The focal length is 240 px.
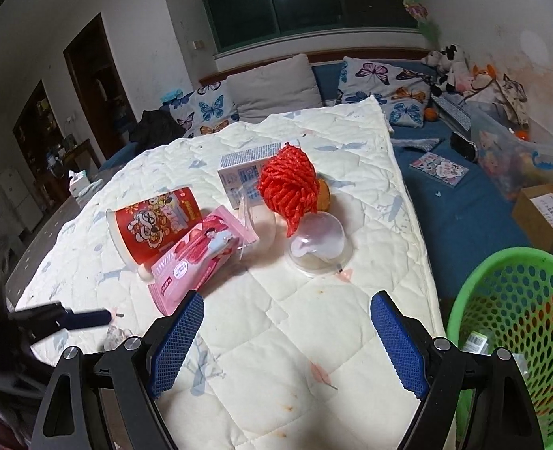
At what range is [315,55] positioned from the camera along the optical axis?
5.077 ft

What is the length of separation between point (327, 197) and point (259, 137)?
1.061 feet

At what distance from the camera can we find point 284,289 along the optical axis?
0.723 feet

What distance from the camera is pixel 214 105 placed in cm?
158.8

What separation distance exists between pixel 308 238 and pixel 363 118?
358 mm

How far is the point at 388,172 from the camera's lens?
31.1 centimetres

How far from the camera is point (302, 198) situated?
0.699 feet

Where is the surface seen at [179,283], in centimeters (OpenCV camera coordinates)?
(-9.6, 5.7, 22.2)

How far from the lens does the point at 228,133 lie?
610mm

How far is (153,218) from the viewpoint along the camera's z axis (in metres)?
0.264

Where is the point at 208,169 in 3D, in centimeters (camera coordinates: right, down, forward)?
(-13.6, -11.0, 46.4)

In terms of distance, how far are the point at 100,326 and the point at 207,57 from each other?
8.381 feet

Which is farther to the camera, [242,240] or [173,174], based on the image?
[173,174]

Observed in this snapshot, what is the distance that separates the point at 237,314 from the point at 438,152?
108.0cm

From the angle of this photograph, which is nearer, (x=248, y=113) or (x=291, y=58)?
(x=291, y=58)

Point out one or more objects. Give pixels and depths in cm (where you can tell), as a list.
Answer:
- green perforated basket (522, 348)
- blue sofa (462, 209): 60.3 cm
- grey cushion (273, 83): 141.0 cm
- clear plastic dome lid (319, 242)
- cardboard box (550, 216)
- red snack cup (154, 226): 26.4 cm

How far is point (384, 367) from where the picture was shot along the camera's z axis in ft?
0.470

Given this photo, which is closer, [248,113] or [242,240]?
[242,240]
